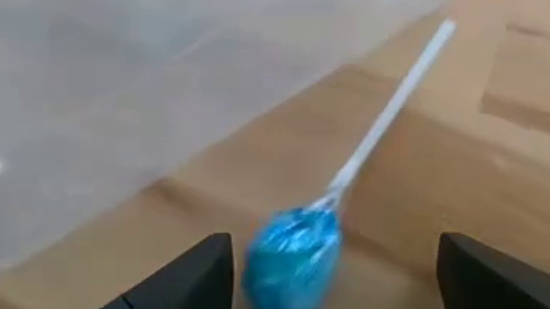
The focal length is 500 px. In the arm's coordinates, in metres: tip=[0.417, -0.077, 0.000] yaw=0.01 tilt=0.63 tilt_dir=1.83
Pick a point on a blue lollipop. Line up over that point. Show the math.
Blue lollipop: at (290, 273)
Where the gripper would land: (345, 252)
Offset right in the picture ≈ -0.011 m
Offset up in the picture ≈ -0.005 m
Picture right, in the arm's axes = (cos(yaw), sin(yaw)) = (cos(0.01), sin(0.01)) = (1.000, 0.010)
Picture up, in the arm's axes = (-sin(yaw), cos(yaw)) = (-0.010, 1.000)
Move = offset right * picture right + offset up * picture up = -0.011 * (1.000, 0.010) + (-0.005) * (-0.010, 1.000) = (-0.011, -0.005) m
Target = tip + move = (0.417, -0.077) + (-0.011, -0.005) = (0.406, -0.082) m
Distance to move = sqrt((-0.011)^2 + (-0.005)^2) = 0.012 m
Already lined up (within 0.02 m)? 0.012 < 0.02, so yes
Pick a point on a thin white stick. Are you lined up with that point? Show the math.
Thin white stick: at (392, 107)
Where the gripper would land: (345, 252)
Offset right in the picture ≈ 0.012 m
Offset up in the picture ≈ 0.037 m
Picture right, in the arm's axes = (cos(yaw), sin(yaw)) = (cos(0.01), sin(0.01)) = (1.000, 0.010)
Picture up, in the arm's axes = (-sin(yaw), cos(yaw)) = (-0.010, 1.000)
Move = offset right * picture right + offset up * picture up = 0.012 * (1.000, 0.010) + 0.037 * (-0.010, 1.000) = (0.012, 0.037) m
Target = tip + move = (0.417, -0.077) + (0.012, 0.037) = (0.429, -0.040) m
Distance to move = sqrt(0.012^2 + 0.037^2) = 0.039 m
Lined up (within 0.02 m)? 0.039 >= 0.02, so no
